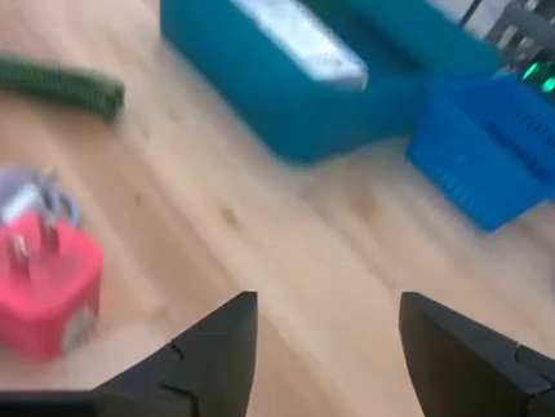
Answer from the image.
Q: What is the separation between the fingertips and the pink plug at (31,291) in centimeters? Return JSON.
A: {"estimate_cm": 9}
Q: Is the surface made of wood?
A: Yes, it looks like light wood with visible grain.
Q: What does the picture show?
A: A blurry view of a wooden surface with a pink plug, a teal container, a blue basket and a green ridged object, with two dark gripper fingers at the bottom.
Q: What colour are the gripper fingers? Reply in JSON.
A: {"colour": "black"}
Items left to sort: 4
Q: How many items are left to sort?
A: 4 items
